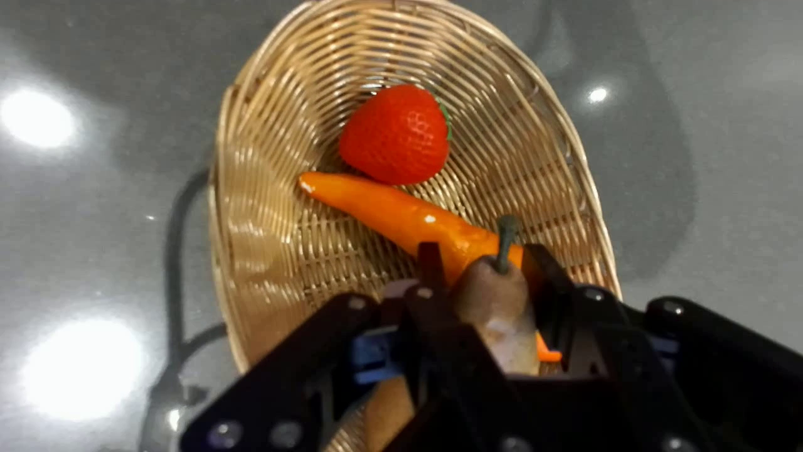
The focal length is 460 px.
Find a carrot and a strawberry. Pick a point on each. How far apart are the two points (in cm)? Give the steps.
Carrot: at (403, 217), depth ~ 20.0 cm
Strawberry: at (394, 139), depth ~ 19.1 cm
Difference across the image ~ 3.3 cm
Depth difference = 20.0 - 19.1 = 0.9 cm
Straight-line distance = sqrt(difference across the image**2 + depth difference**2) = sqrt(3.3**2 + 0.9**2) = 3.4 cm
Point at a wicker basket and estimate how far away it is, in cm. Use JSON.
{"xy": [349, 48], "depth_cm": 19.4}
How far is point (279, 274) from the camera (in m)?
0.19
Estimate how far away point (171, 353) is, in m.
0.20
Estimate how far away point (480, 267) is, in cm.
16.0
